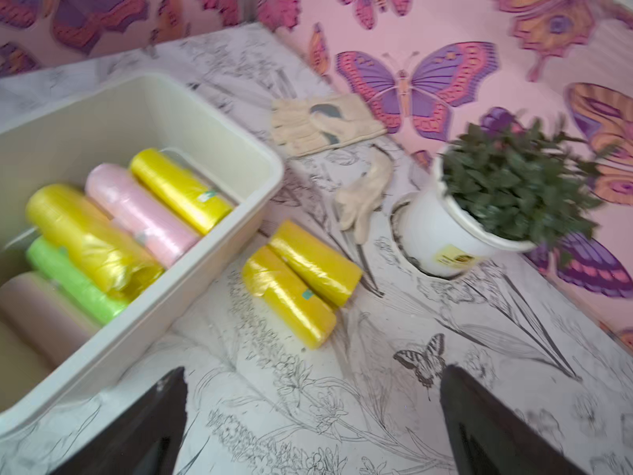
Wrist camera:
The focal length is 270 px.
Which one is farther, camera-wise: the spot at (439,103) or the spot at (592,184)?

spot at (439,103)

Tell me if the spot at (85,21) is farther away than the spot at (5,82).

Yep

How far does the spot at (309,195) lie from the point of view of this shot (cm)? Just the number.

46.3

Guess how far the spot at (489,308) is from the lens. (Unit: cm) Just the number.

44.2

Could you estimate how far the spot at (632,251) is from the camera (cm)? Just the number.

42.6

Checking: how far is the spot at (309,195) from the spot at (5,82) (cm)? Just the number.

52.1

If you stretched a string from the spot at (85,21) straight to the spot at (439,103), how long would it be (cm)? Just the number.

68.4

